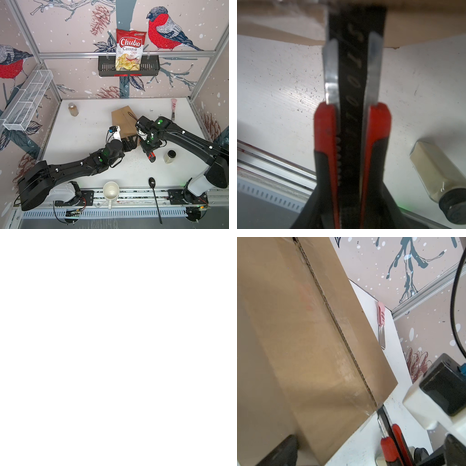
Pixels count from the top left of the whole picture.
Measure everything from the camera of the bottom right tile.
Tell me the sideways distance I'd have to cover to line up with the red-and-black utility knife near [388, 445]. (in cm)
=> From here, 1.9cm to the right.
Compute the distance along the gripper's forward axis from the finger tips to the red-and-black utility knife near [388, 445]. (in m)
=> 0.030m or so.
